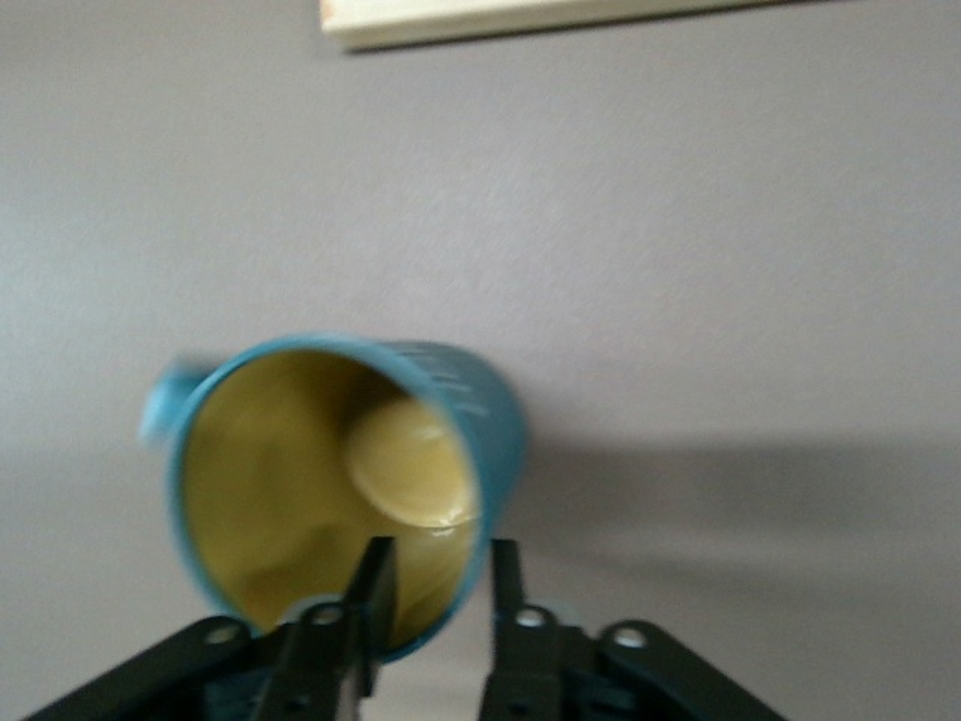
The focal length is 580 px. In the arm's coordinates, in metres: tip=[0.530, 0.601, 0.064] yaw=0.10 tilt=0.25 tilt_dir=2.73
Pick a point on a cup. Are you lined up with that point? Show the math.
Cup: at (316, 443)
Going straight down, the gripper lands at: (453, 564)
Offset right in the image ≈ -0.057 m
Offset up in the image ≈ 0.032 m
Image right, in the arm's axes = (cos(yaw), sin(yaw)) = (cos(0.10), sin(0.10)) = (0.995, 0.100)
Image up, in the arm's axes = (-sin(yaw), cos(yaw)) = (-0.100, 0.995)
Move = offset right × image right + offset up × image up = -0.057 × (0.995, 0.100) + 0.032 × (-0.100, 0.995) = (-0.060, 0.026) m
Goal = tip + move = (0.530, 0.601) + (-0.060, 0.026) = (0.470, 0.627) m
Length of the move = √((-0.060)² + 0.026²) = 0.065 m
Lined up (within 0.02 m)? 0.065 ≥ 0.02, so no
